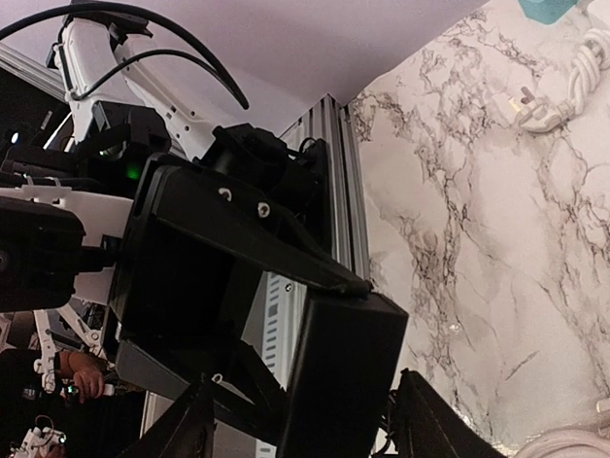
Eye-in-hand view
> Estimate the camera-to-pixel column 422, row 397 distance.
Approximately 7.6 cm.
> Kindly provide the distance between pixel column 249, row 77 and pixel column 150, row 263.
Approximately 48.9 cm.
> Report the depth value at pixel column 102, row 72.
Approximately 25.5 cm.
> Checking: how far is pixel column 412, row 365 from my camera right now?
Approximately 23.7 cm.
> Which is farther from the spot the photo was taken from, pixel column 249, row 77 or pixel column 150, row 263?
Pixel column 249, row 77.
